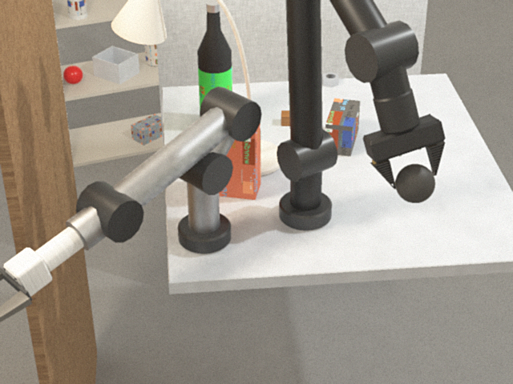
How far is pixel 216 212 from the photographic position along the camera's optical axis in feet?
6.039

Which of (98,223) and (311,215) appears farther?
(311,215)

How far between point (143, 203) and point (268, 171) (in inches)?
18.56

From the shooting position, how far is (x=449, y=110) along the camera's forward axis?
2.315 meters

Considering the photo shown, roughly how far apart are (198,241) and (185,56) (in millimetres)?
958

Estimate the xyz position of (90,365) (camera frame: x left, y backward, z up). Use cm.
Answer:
(45.6, -269.4, -47.8)

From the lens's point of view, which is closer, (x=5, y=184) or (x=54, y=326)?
(x=5, y=184)

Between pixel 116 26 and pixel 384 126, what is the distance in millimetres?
643

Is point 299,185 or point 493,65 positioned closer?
point 299,185

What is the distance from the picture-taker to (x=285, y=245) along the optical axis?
188.0 centimetres

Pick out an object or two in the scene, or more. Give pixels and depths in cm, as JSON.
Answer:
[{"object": "nut", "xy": [330, 79], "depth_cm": 240.5}, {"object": "box", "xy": [344, 124], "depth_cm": 211.0}]

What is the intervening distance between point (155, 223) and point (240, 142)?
1551 mm

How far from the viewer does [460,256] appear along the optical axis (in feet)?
6.068

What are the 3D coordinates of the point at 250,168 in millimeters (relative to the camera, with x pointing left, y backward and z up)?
(12, -1965, 47)

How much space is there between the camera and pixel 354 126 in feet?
7.034

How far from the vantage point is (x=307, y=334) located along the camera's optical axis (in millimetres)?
2960

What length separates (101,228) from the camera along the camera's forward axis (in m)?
1.610

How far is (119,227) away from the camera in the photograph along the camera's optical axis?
1.618m
